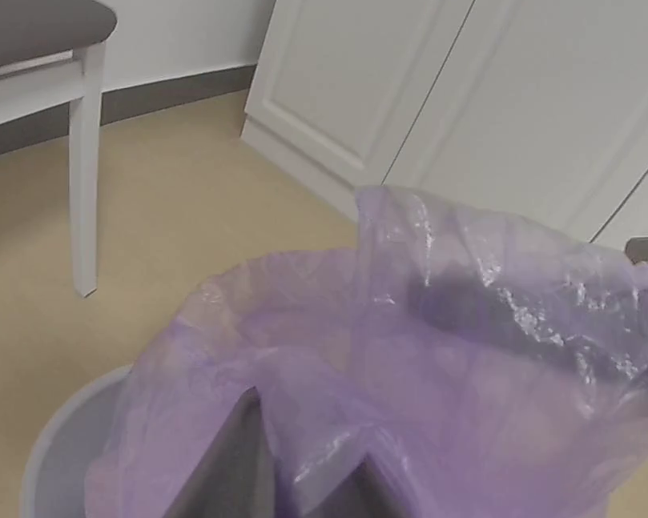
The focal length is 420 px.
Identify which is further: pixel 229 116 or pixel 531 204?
pixel 229 116

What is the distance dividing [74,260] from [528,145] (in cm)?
76.3

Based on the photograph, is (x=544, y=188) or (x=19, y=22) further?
(x=544, y=188)

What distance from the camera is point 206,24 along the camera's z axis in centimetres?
93.3

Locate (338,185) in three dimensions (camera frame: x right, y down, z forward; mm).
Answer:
(35, -169, 950)

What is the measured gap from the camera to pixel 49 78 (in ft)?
1.005

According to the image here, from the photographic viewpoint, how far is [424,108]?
0.748m

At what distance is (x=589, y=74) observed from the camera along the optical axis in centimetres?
57.1

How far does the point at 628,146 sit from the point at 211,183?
814 mm

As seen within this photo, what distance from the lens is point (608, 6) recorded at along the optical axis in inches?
19.79

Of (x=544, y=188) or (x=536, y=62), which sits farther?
(x=544, y=188)

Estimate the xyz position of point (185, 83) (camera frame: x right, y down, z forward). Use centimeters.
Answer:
(-38.0, -47.6, 102.6)

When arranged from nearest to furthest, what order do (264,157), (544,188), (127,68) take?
(544,188), (127,68), (264,157)

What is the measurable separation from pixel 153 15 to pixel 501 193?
84.0cm

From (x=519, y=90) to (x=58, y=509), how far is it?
0.822 metres

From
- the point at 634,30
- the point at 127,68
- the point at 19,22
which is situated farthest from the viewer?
the point at 127,68

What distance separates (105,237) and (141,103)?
17.85 inches

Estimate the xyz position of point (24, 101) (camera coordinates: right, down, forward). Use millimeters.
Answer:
(-269, -133, 295)

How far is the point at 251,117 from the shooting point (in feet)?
3.272

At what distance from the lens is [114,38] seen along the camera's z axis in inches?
29.05

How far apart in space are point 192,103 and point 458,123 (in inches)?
29.72

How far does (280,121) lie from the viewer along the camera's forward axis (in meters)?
0.940

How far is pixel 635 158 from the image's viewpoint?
0.592 m
